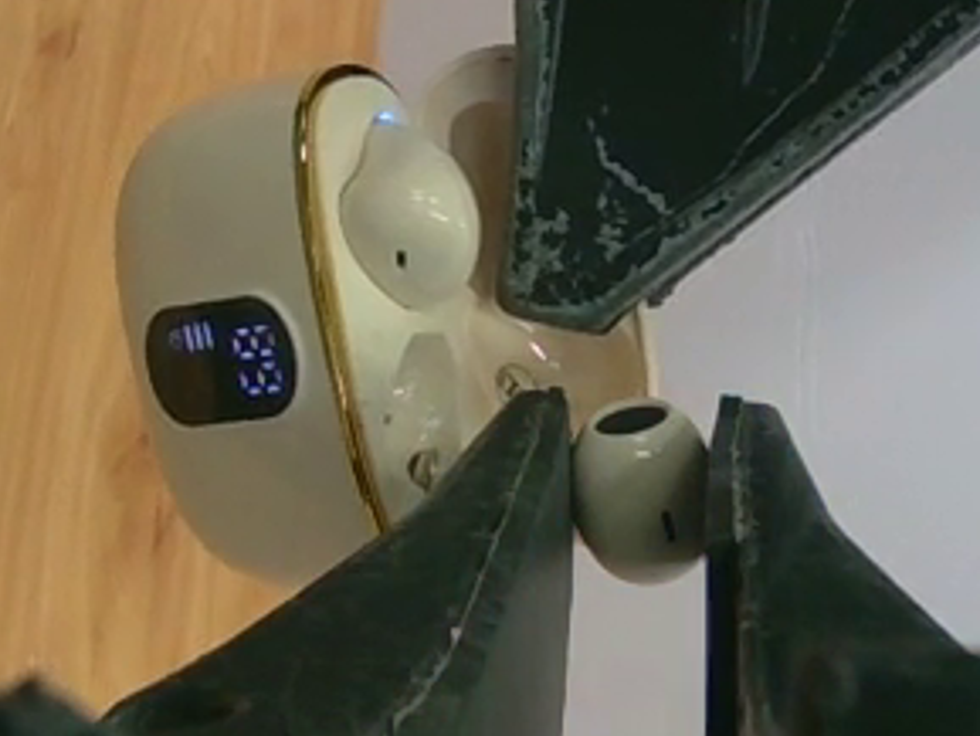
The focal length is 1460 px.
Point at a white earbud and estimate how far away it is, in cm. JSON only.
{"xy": [635, 452], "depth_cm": 13.4}
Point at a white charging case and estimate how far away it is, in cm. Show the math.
Location: (327, 391)
Opposite edges: (144, 397), (507, 215)
Size in pixels = √((507 − 144)² + (397 − 215)²) = 406 px
Real size ≈ 4.2 cm
Distance = focal length × real size ÷ size in pixels = 1460 × 4.2 ÷ 406 = 15.1 cm
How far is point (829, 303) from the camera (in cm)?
69.4
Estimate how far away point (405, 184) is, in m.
0.147
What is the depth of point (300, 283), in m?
0.143
